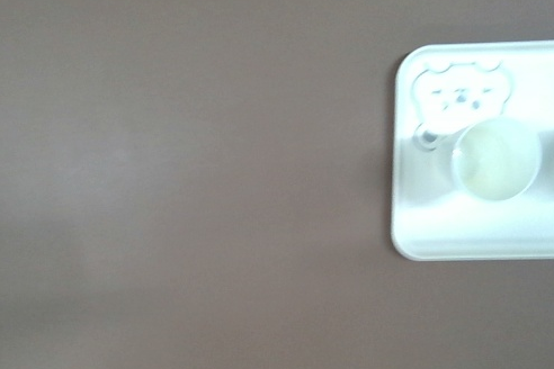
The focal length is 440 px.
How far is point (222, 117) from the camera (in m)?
0.47
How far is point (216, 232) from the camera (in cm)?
49.6
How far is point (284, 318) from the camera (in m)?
0.51
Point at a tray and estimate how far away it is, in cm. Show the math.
Pixel: (547, 84)
Endpoints: (501, 43), (501, 258)
Size in the image = 258 − 43 = 215 px
True size ≈ 22.5 cm
Depth = focal length × true size ÷ size in the image = 440 × 22.5 ÷ 215 = 46.0 cm
